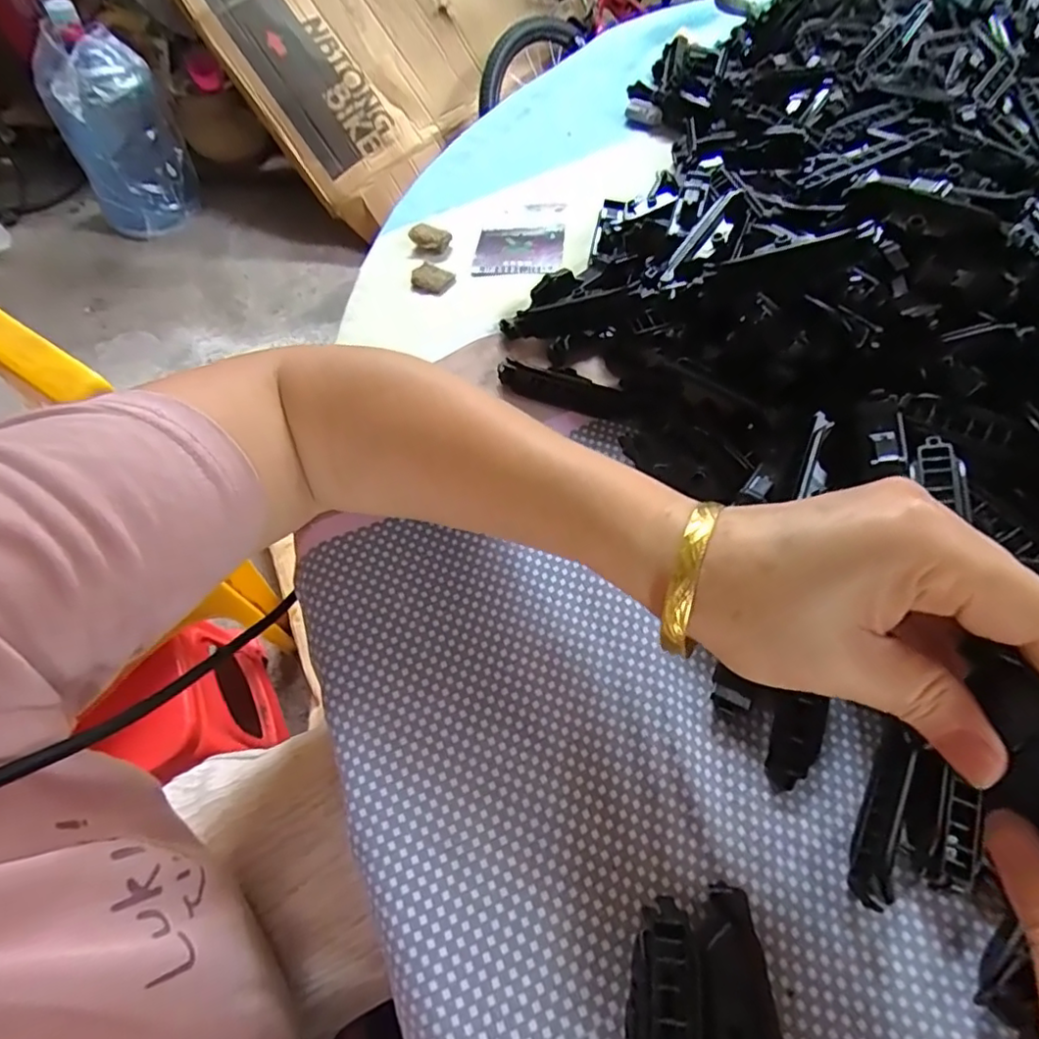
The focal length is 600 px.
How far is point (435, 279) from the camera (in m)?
0.399
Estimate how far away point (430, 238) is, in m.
0.412
